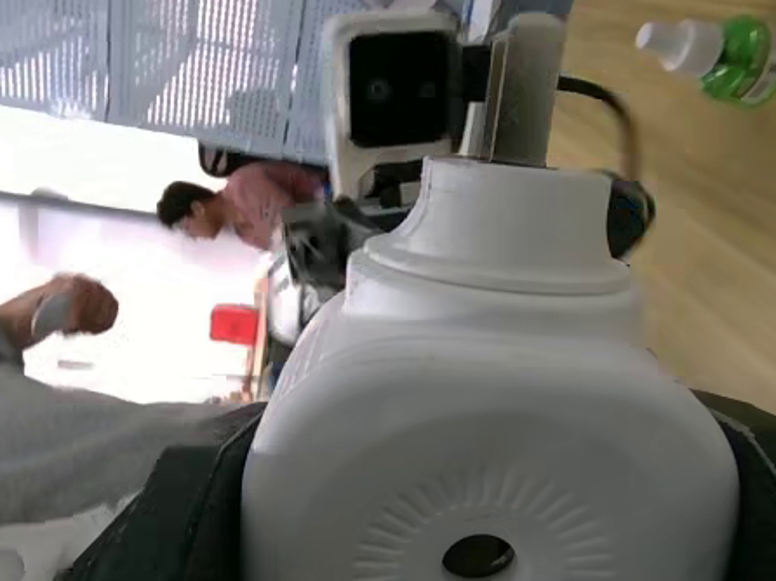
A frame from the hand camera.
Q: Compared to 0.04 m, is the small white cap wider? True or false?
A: False
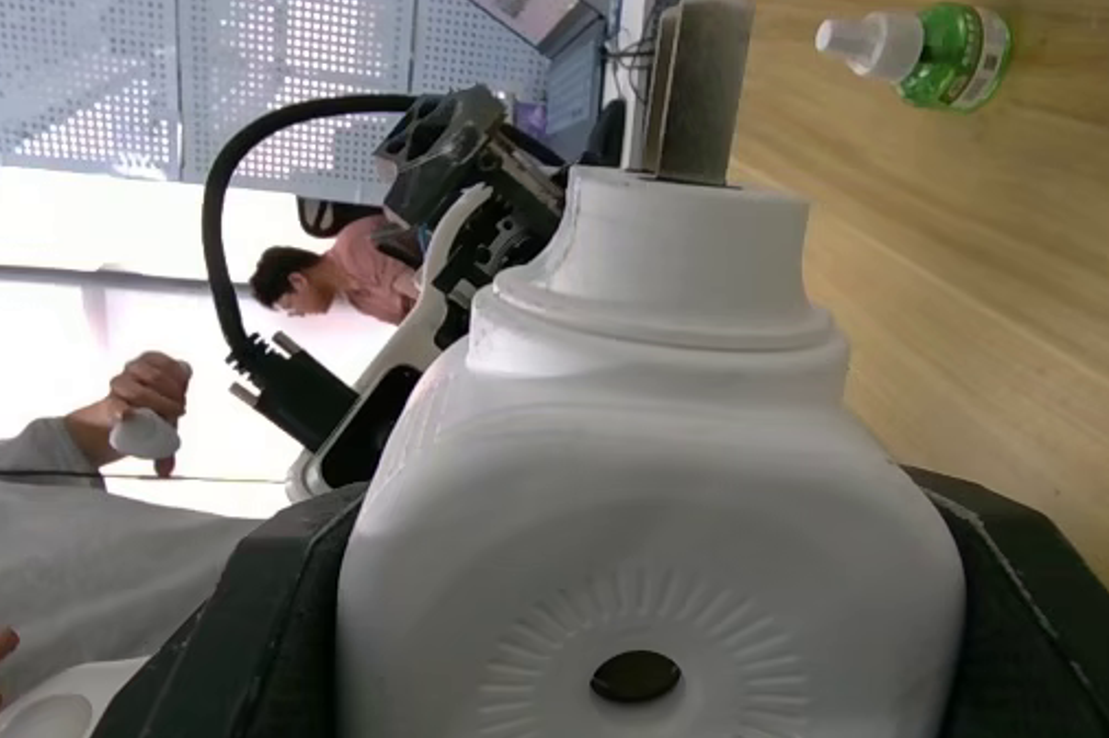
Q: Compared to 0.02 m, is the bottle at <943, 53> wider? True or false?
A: True
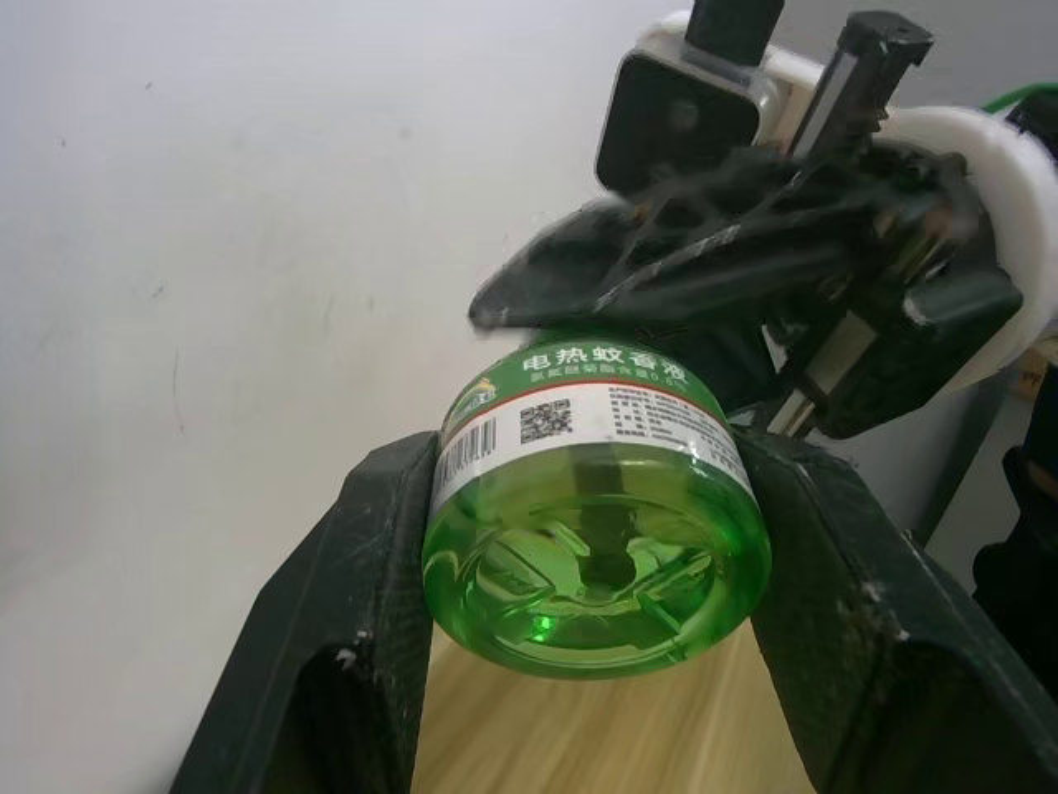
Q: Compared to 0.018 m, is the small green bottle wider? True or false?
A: True
